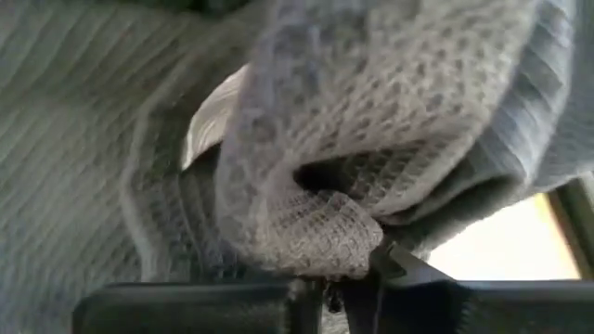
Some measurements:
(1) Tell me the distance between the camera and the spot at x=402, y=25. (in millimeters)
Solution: 68
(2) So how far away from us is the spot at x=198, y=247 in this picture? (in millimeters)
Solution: 93
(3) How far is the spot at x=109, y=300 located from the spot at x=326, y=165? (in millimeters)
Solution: 60
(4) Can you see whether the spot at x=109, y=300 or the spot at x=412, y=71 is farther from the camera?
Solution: spot at x=412, y=71
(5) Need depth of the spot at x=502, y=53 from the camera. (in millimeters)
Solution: 79
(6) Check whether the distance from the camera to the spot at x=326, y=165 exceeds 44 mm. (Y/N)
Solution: Y.
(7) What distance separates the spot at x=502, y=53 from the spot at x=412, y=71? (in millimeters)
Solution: 28
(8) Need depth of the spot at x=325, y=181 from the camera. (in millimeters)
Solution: 85
